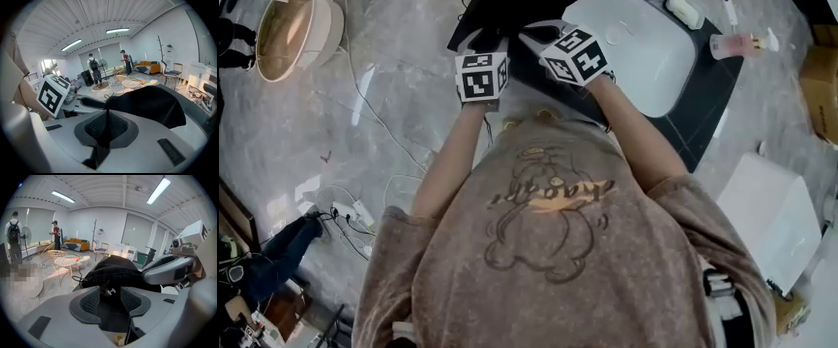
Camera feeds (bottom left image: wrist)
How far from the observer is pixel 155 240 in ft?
7.55

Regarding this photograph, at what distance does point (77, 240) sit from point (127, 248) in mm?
3063

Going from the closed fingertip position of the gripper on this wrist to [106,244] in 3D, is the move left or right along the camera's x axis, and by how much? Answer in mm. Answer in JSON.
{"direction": "left", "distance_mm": 209}

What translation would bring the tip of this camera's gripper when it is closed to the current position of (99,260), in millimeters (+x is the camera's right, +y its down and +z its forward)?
(-456, -107, 2075)

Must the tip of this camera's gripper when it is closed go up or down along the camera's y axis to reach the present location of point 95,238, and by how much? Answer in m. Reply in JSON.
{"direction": "up", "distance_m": 1.339}

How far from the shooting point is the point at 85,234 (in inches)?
110.34

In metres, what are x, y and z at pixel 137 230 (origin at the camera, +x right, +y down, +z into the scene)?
(1.525, -1.707, 2.401)

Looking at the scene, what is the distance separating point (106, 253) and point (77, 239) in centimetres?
215.9

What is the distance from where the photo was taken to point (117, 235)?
261.1 centimetres

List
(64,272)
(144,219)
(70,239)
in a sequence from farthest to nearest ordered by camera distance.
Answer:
1. (70,239)
2. (144,219)
3. (64,272)

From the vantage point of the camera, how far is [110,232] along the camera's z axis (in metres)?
2.60

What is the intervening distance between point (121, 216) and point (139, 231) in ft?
4.19

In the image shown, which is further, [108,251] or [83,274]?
[108,251]

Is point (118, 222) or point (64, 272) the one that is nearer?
point (64, 272)

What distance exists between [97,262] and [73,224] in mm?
3361

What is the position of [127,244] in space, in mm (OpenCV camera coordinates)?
(973, -964, 2720)

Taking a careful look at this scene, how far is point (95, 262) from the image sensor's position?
1.87 meters

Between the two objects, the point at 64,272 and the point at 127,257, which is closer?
the point at 64,272

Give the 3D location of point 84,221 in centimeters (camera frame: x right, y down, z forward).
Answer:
(-158.1, -244.4, 251.2)

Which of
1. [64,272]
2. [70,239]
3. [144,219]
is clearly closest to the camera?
[64,272]

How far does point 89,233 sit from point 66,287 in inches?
116.71

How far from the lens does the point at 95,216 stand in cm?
235.1

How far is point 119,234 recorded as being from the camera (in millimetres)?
2589

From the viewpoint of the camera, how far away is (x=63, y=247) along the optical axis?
2721 mm

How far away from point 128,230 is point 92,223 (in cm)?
206.3

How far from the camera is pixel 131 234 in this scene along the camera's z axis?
2536 mm

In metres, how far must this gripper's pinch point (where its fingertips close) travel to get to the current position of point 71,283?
1.20
